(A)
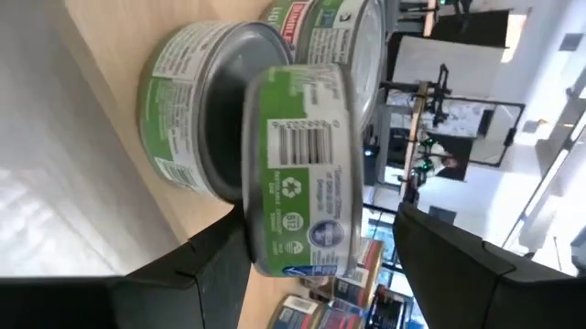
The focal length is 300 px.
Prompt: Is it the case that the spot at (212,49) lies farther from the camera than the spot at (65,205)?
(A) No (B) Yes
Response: (A)

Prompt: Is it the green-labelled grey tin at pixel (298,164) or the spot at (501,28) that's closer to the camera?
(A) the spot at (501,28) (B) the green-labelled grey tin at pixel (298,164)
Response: (B)

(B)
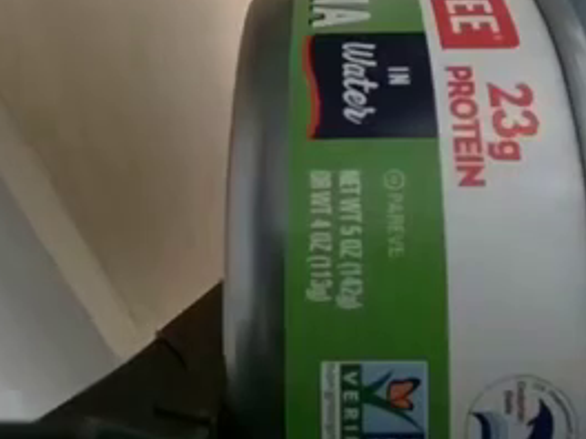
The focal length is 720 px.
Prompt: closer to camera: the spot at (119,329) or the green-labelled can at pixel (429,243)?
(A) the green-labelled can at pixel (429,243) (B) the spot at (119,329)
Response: (A)

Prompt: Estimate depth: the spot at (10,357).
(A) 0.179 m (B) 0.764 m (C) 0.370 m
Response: (A)

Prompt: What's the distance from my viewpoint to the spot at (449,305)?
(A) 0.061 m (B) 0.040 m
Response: (A)

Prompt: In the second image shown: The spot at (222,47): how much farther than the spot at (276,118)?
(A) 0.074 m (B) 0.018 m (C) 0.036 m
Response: (A)

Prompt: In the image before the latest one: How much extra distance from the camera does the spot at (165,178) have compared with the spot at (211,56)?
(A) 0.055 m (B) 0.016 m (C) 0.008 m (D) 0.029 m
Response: (D)

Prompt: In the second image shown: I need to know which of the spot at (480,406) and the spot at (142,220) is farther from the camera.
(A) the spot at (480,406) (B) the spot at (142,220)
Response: (B)

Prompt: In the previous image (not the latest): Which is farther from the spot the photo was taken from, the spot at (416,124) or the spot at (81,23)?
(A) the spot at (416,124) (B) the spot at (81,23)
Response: (A)

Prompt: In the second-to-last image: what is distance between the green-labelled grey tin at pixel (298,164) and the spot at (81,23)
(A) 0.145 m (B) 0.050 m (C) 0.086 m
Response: (C)

